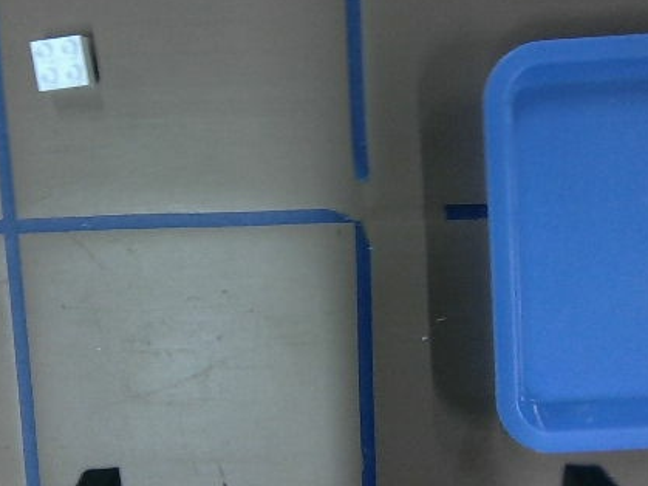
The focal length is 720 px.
Which half of the picture (left or right) would you mask so that the blue tray at (634, 144) stays visible?
left
Scanning sideways across the image, starting from which edge, left or right, would the block at (61, 59) turn up sooner?
left
The blue tray at (634, 144) would end up on which side, left or right, if the picture were turned through 180°?
left
